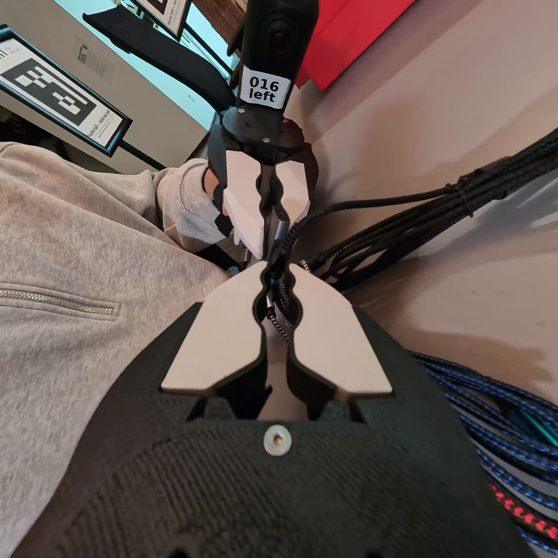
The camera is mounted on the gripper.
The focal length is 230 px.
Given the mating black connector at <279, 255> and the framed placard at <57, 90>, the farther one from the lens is the framed placard.
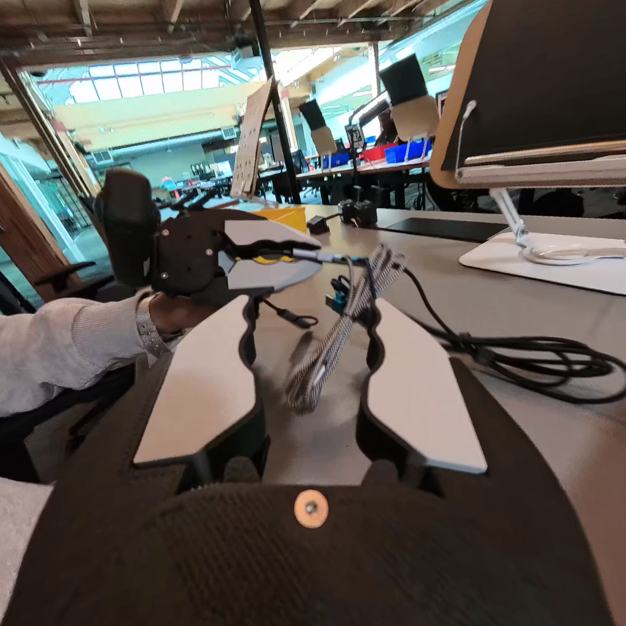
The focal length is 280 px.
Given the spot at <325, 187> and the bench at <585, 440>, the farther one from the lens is the spot at <325, 187>.
